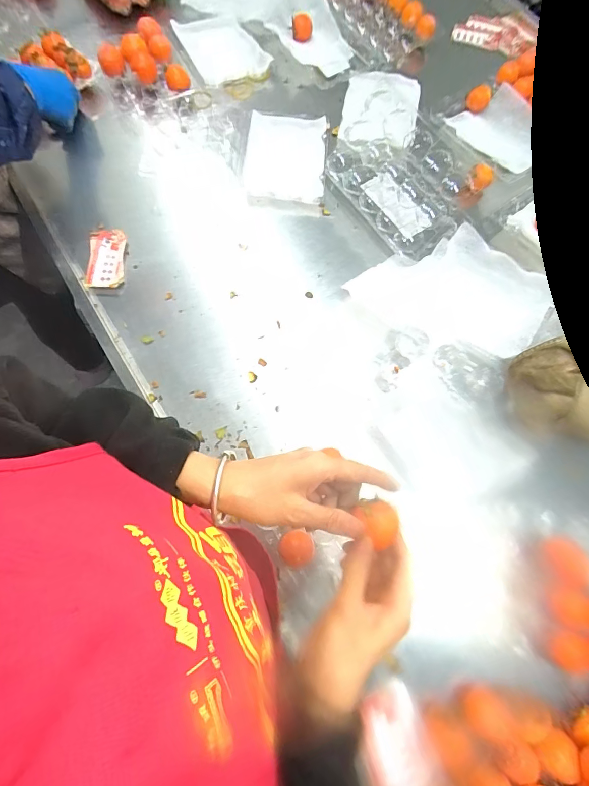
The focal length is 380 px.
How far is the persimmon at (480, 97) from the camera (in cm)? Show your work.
Edge pixels: (478, 85), (478, 113)
Actual span ≈ 5.4 cm
Span in pixels = 113 - 85 = 28 px
Depth = focal length * actual span / span in pixels = 380 * 5.4 / 28 = 73.3 cm
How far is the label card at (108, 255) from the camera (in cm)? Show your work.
Edge pixels: (108, 229), (104, 289)
Actual span ≈ 9.8 cm
Span in pixels = sqrt((108 - 104)^2 + (289 - 229)^2) = 60 px
Depth = focal length * actual span / span in pixels = 380 * 9.8 / 60 = 62.1 cm
